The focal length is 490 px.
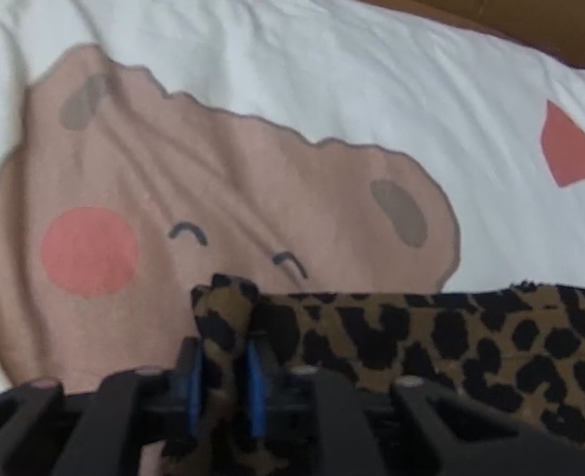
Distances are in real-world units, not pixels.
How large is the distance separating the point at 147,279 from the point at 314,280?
0.06 meters

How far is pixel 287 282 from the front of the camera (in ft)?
0.58

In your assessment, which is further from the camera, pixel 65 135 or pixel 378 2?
pixel 378 2

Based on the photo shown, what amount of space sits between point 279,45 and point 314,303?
6.00 inches

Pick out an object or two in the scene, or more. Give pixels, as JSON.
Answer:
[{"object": "leopard-print garment", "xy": [520, 375]}]

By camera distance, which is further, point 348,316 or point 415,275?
point 415,275

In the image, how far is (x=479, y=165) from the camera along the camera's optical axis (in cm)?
24.3

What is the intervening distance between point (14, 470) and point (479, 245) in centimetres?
20.7

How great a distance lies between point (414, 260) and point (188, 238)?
0.307ft

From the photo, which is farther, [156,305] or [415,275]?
[415,275]

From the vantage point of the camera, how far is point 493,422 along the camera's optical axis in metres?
0.08

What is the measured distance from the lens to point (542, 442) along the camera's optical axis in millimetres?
69

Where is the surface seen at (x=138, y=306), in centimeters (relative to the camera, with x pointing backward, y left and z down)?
(-15.5, 5.1, 2.3)

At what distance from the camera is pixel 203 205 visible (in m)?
0.18

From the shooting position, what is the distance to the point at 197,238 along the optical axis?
174 mm

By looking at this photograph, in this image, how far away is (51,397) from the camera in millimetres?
77

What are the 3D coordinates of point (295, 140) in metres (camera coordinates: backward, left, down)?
(-0.212, -0.002, -0.043)

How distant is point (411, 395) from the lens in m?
0.09
